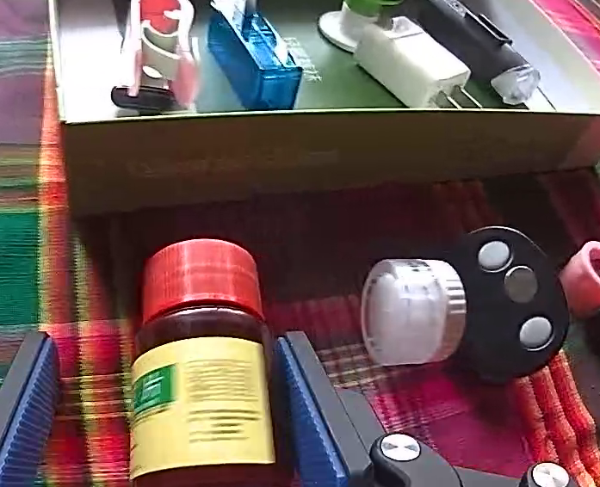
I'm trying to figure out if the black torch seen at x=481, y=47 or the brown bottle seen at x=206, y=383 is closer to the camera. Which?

Between the black torch seen at x=481, y=47 and the brown bottle seen at x=206, y=383, the lens is nearest to the brown bottle.

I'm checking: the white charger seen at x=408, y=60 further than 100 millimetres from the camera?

Yes

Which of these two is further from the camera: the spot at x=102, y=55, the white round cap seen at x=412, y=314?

Of the spot at x=102, y=55 and the white round cap seen at x=412, y=314, the more distant from the viewpoint is the spot at x=102, y=55.

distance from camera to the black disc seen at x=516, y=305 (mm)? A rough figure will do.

From the look of it, the black disc seen at x=516, y=305 is 146 millimetres from the camera.

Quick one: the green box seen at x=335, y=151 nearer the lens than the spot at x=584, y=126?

Yes

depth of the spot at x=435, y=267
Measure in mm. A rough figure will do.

The distance between the lens and the spot at x=435, y=267 is 136 millimetres.

